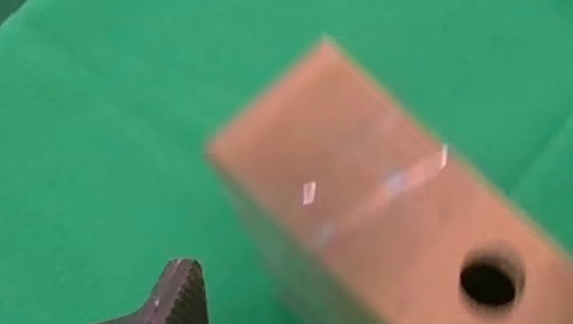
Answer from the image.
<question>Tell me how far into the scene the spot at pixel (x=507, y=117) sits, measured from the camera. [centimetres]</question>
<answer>It's 46 centimetres away.</answer>
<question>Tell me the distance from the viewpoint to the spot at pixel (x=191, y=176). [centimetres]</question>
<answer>45 centimetres.</answer>
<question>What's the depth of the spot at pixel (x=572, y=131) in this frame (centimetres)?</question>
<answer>The spot at pixel (x=572, y=131) sits about 46 centimetres away.</answer>
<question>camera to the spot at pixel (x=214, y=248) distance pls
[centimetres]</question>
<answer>Around 44 centimetres.</answer>
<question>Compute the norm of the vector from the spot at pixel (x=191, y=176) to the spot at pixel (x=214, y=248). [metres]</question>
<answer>It's about 0.05 metres.</answer>
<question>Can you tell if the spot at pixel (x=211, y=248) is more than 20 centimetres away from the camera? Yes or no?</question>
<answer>yes</answer>
